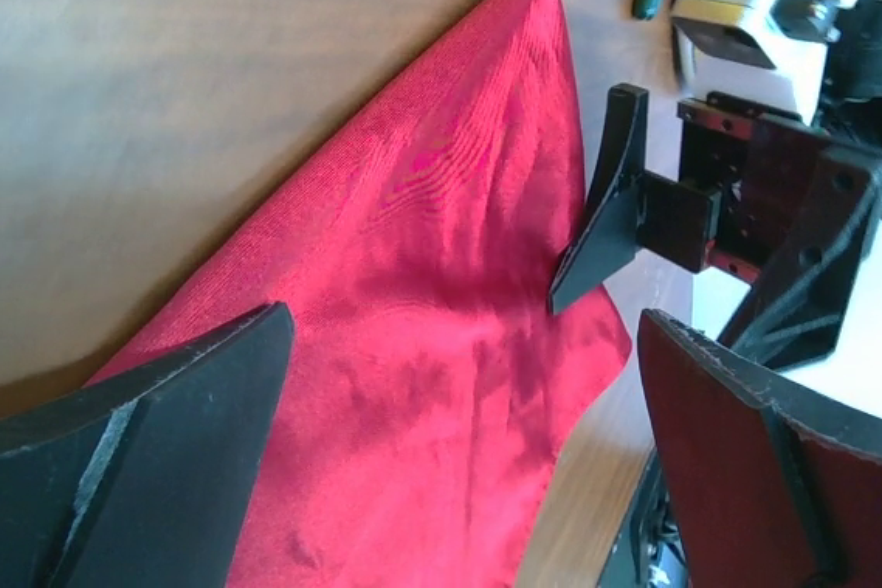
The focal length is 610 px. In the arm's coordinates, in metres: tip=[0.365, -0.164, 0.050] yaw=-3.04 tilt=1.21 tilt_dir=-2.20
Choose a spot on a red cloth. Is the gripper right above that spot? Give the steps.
Red cloth: pixel (437, 393)
Going straight down, the gripper lands at: (329, 302)
Gap right in the image ≈ 0.056 m
Gap up in the image ≈ -0.044 m
Image right, in the arm's axes = (cos(yaw), sin(yaw)) = (cos(-3.04), sin(-3.04)) = (-0.995, -0.101)
Image up, in the arm's axes = (-sin(yaw), cos(yaw)) = (0.101, -0.995)
Move = gap right × image right + gap up × image up = 0.056 × (-0.995, -0.101) + (-0.044) × (0.101, -0.995) = (-0.060, 0.038) m
New position = tip + move = (0.365, -0.164) + (-0.060, 0.038) = (0.305, -0.126) m
Distance to move = √((-0.060)² + 0.038²) = 0.071 m
Lined up (within 0.02 m)? 0.071 ≥ 0.02, so no
